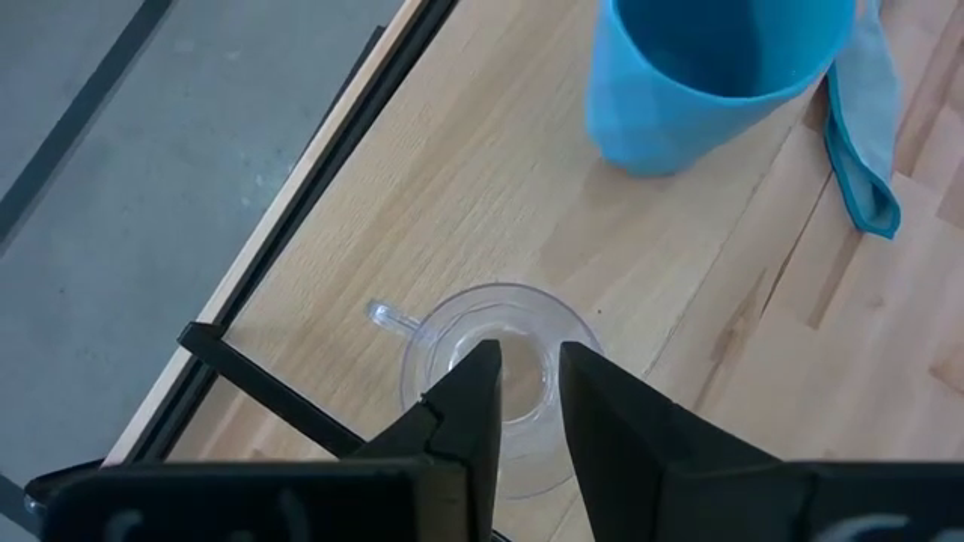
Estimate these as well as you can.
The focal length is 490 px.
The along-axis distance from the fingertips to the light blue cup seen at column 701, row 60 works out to 15cm.
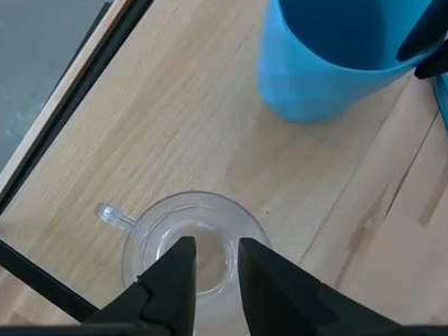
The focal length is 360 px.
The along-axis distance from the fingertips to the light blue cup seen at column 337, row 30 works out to 15cm.
